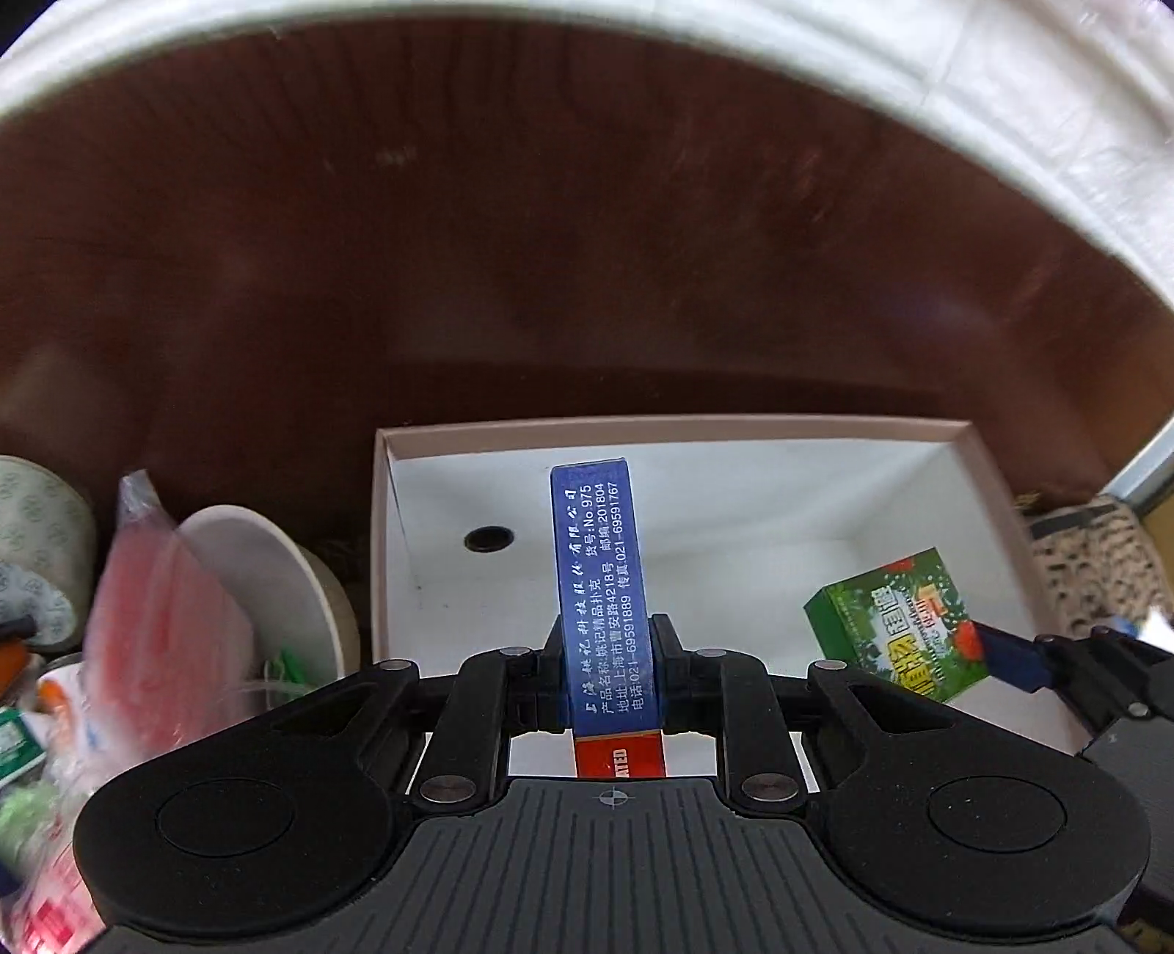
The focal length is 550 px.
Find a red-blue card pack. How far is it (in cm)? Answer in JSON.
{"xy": [596, 551], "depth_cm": 11.8}
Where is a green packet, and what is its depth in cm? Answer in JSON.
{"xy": [899, 621], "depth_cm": 17.3}
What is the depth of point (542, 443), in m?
0.170
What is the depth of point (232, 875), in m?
0.036
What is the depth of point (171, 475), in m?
0.155
